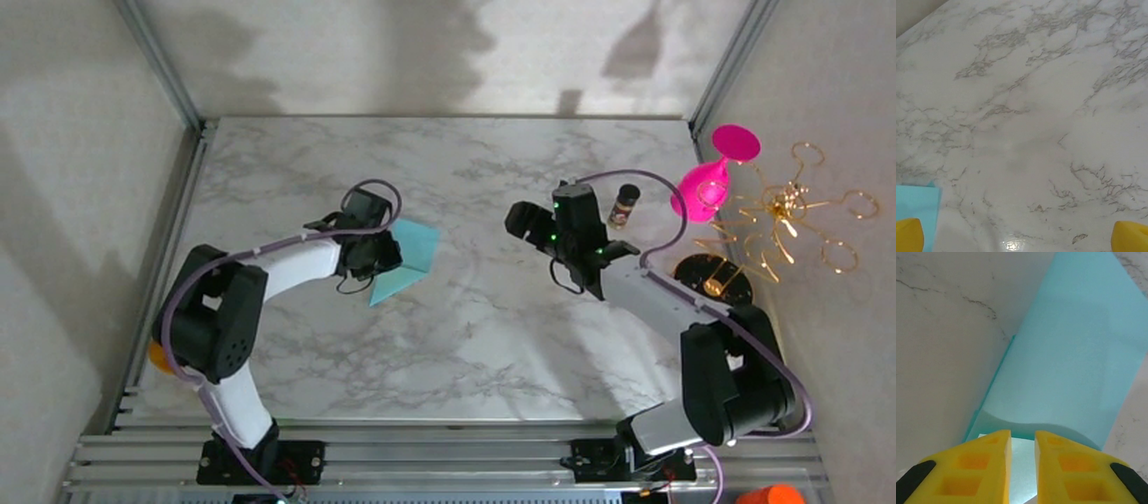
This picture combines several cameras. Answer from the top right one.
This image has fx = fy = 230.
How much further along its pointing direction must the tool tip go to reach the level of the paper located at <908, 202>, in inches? 7.0 inches
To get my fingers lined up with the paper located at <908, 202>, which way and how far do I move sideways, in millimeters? Left: 149 millimeters
